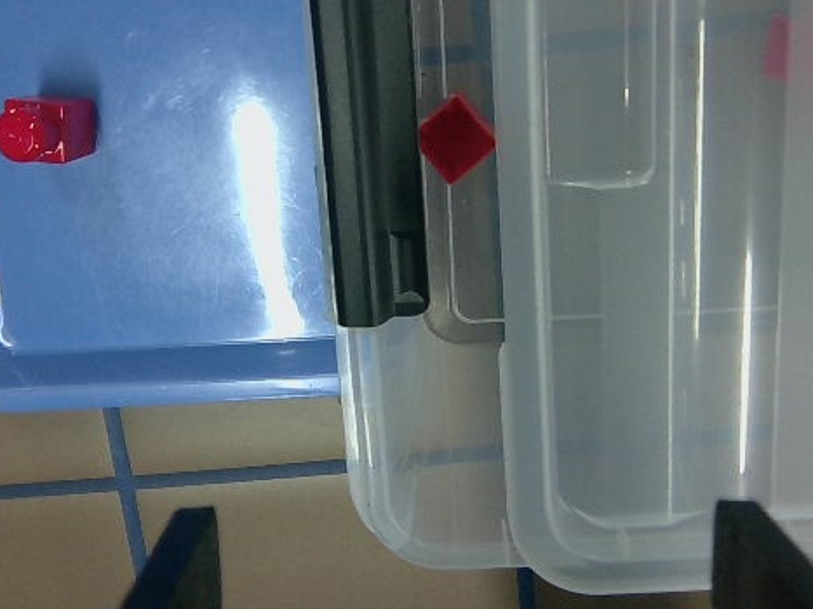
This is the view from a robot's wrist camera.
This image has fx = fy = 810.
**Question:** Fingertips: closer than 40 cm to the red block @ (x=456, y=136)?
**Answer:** yes

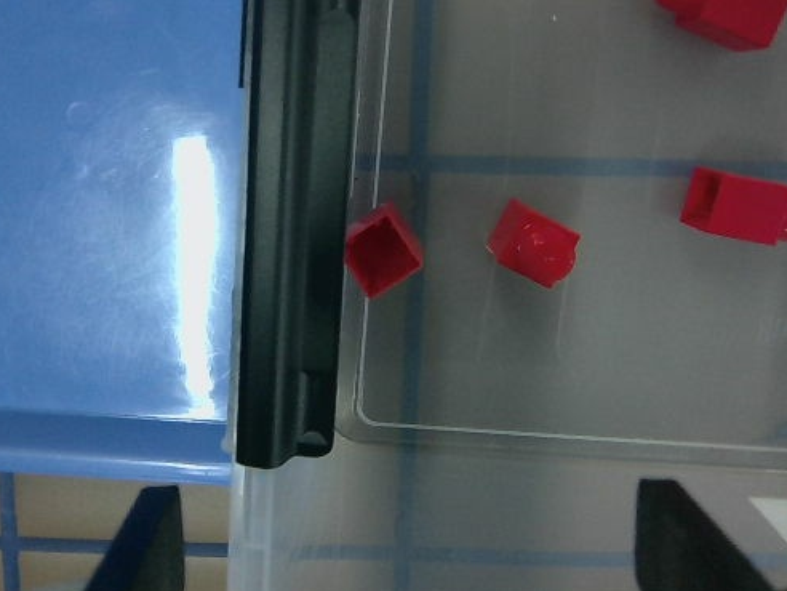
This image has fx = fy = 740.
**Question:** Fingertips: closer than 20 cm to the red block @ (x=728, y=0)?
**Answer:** no

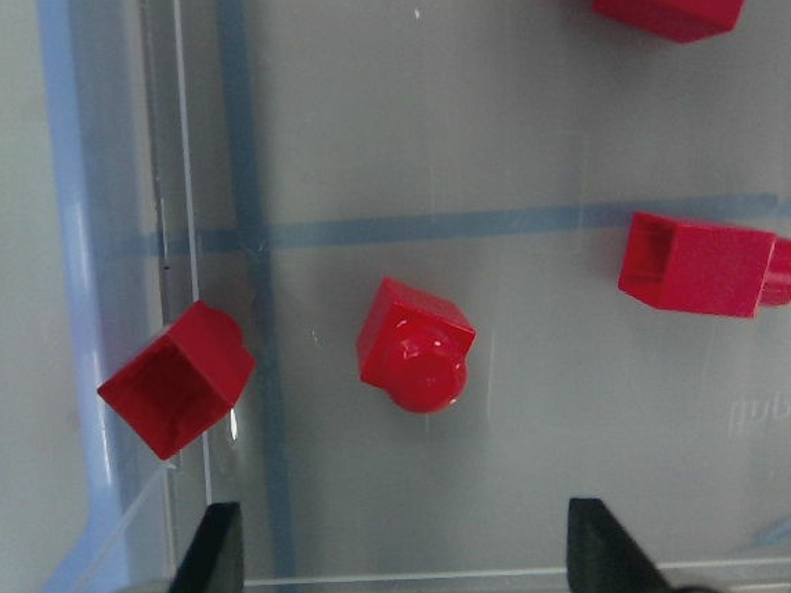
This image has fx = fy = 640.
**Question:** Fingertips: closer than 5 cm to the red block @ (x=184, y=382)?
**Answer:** no

